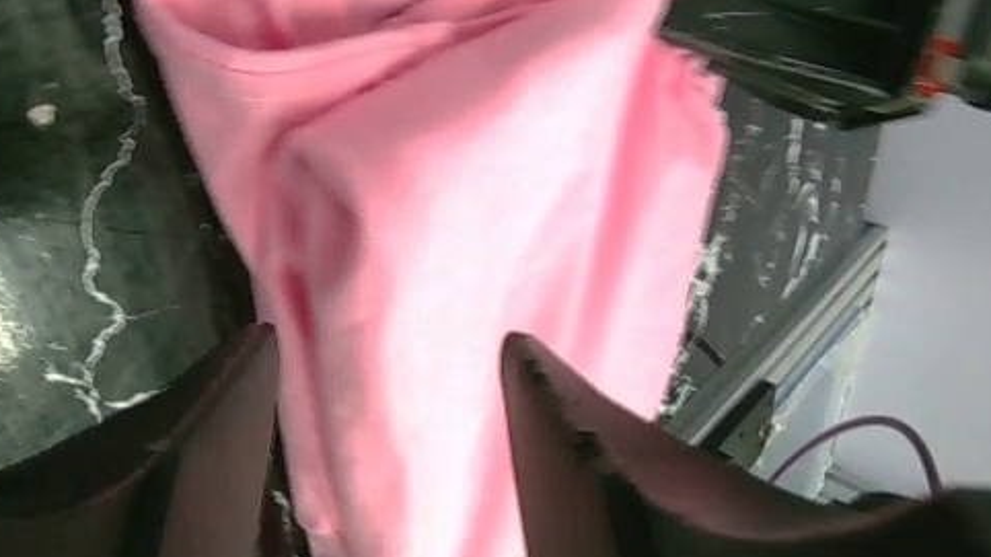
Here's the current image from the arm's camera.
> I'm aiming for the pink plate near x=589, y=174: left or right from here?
pink plate not found
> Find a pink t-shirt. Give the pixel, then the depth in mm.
x=459, y=181, 185 mm
